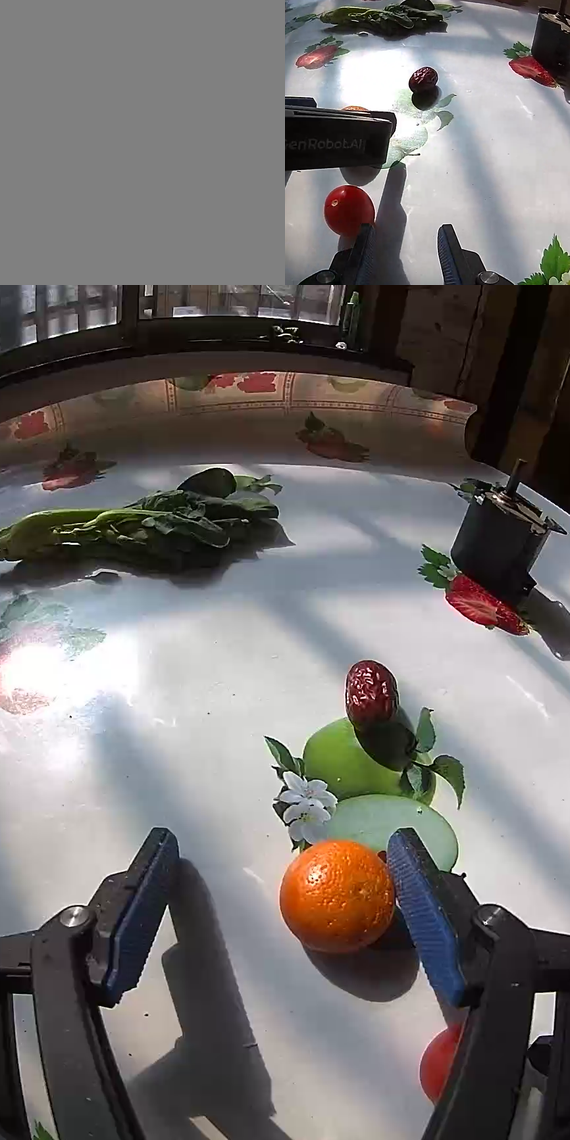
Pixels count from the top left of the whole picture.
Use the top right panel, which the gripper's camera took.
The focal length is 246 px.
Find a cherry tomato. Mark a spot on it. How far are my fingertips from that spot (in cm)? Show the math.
Where the fingertips would meet: at (406, 234), depth ≈ 12.9 cm
Cherry tomato: at (348, 210), depth ≈ 12.3 cm
Ahead = object depth − fingertip depth = 12.3 − 12.9 = -0.6 cm
Right of the fingertips ≈ -3.0 cm
Down from the fingertips ≈ -1.4 cm
Distance = √(ahead² + right² + down²) = √((-0.6)² + (-3.0)² + (-1.4)²) = 3.4 cm
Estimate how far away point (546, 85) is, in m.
0.210
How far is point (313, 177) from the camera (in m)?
0.173
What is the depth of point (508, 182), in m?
0.155
